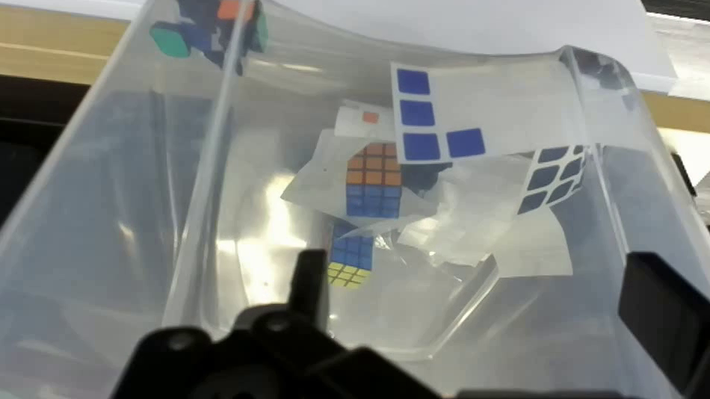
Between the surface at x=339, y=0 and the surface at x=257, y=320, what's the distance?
32.8 cm
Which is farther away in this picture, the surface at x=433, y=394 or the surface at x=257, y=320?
the surface at x=257, y=320
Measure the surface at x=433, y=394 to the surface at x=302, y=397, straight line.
2.5 cm
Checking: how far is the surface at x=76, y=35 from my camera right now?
35.0 cm
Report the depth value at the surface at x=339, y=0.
39.6 cm
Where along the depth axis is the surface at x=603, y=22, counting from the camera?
41.9 cm
